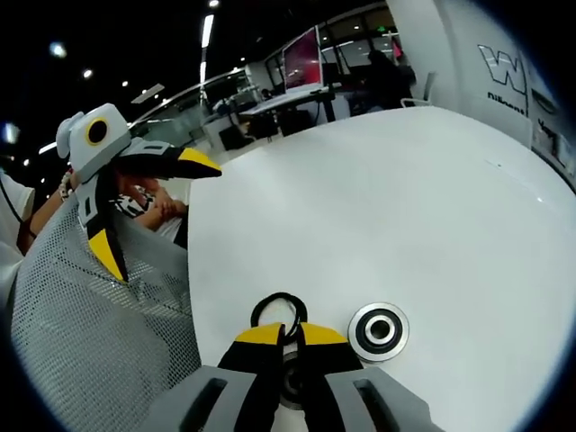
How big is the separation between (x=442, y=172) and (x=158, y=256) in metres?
0.430

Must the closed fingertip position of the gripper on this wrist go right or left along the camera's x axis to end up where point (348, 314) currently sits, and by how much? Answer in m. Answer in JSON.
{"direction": "right", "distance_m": 0.040}

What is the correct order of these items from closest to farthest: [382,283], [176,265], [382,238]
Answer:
[382,283]
[382,238]
[176,265]

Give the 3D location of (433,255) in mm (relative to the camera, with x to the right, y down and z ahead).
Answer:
(133, 24, 140)

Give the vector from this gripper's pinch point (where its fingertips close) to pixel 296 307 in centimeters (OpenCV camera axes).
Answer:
(0.1, 0.1, 1.7)

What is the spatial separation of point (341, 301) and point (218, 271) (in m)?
0.133

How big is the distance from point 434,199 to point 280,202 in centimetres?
20.7

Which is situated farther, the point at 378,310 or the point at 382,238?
the point at 382,238

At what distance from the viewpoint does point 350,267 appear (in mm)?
159

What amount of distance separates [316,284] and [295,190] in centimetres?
15.7

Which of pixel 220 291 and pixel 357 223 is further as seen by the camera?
pixel 357 223

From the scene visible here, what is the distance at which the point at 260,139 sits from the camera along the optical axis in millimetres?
3033

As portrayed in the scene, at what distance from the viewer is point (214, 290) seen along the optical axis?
17.7 centimetres

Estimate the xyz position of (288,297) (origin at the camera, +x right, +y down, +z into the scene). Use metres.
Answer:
(-0.002, 0.057, 0.151)

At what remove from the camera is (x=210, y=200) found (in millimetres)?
329

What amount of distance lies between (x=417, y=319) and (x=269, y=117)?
326.3cm

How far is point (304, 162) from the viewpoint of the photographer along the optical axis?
0.341m

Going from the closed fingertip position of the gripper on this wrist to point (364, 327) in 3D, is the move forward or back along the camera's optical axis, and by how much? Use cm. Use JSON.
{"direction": "back", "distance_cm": 2.3}

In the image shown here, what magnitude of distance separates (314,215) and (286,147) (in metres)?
0.289

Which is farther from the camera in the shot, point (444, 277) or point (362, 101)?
point (362, 101)

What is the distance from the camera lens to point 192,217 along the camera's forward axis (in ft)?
0.993

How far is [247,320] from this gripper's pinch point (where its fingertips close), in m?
0.048

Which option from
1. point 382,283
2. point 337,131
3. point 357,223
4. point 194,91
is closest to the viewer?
point 382,283

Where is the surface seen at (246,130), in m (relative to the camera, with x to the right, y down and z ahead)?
(-0.818, -1.805, 3.103)

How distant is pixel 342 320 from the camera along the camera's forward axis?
12.7cm

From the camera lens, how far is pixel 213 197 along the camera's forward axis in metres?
0.332

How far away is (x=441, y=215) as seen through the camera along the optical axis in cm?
16.8
